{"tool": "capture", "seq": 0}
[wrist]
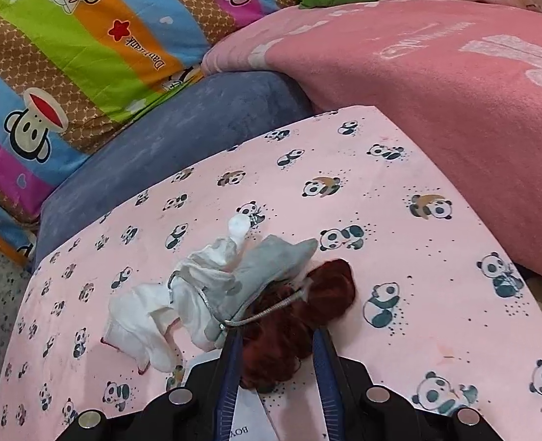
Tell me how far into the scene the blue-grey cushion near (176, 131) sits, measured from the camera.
61.4 centimeters
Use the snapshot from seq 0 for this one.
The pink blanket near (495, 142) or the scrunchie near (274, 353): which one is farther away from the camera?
the pink blanket
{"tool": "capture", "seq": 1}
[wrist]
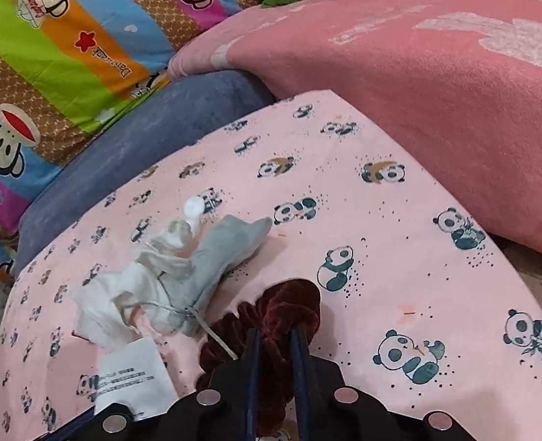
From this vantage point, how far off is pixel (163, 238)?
20.7 centimeters
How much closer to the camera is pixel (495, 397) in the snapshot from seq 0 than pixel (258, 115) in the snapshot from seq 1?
27.7 centimeters
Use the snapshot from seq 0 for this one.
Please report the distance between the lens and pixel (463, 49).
30.7 centimeters
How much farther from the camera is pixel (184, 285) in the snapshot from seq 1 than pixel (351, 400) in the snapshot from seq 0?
12.1 centimeters
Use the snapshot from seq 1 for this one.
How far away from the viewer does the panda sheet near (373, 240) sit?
18.6 centimeters
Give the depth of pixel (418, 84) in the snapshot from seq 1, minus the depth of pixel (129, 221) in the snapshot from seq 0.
-6.9 centimeters
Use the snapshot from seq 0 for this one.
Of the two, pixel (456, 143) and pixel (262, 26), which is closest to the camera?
pixel (456, 143)
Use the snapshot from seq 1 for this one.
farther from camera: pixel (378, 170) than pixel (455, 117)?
no
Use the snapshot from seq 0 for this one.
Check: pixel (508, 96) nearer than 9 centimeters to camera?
no
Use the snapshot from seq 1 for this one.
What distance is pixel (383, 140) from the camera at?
25.3 centimeters
